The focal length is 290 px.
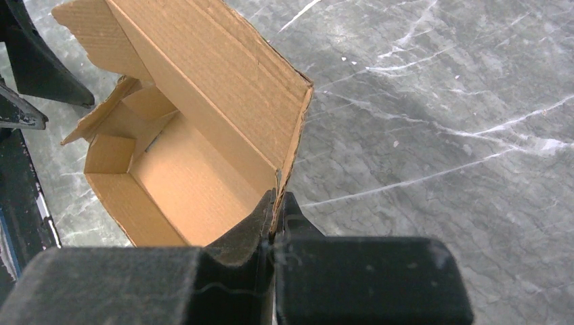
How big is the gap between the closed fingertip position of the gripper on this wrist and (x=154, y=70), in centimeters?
13.4

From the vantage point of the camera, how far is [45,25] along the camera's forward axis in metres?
0.399

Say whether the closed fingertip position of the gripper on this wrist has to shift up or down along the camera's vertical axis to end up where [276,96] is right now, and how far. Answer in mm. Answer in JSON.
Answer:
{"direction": "up", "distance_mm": 43}

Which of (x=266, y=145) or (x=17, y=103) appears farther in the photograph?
(x=17, y=103)

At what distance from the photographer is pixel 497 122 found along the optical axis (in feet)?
0.756

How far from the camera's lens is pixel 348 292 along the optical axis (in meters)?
0.030

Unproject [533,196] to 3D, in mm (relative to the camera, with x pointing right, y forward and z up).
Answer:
(179, 216, -26)

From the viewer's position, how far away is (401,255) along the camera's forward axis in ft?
0.108

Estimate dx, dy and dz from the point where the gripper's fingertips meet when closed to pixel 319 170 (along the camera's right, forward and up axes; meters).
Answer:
(0.030, 0.113, 0.010)

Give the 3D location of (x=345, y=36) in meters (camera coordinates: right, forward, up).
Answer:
(0.050, 0.277, 0.118)

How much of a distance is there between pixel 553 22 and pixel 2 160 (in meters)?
0.606

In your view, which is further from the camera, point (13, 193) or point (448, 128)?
point (13, 193)

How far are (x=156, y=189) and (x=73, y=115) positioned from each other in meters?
0.163

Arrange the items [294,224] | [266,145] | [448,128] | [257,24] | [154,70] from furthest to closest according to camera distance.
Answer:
[257,24], [448,128], [154,70], [266,145], [294,224]

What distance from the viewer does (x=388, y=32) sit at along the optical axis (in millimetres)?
267

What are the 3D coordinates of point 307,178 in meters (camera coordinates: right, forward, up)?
(0.014, 0.263, -0.015)

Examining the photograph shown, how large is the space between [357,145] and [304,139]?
0.049 m

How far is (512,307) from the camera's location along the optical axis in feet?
0.680

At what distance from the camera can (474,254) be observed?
21.9cm

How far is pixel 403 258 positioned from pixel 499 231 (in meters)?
0.237

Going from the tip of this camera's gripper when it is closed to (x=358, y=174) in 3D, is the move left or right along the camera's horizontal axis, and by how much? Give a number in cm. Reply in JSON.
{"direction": "right", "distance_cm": 6.2}

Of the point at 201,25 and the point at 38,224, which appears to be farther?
the point at 38,224

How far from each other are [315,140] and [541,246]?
187mm

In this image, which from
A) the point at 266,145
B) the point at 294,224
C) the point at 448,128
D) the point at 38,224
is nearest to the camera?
the point at 294,224

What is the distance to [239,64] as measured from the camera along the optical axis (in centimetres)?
11.9

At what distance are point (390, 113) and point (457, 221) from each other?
0.333 feet

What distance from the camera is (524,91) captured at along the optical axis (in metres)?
0.230
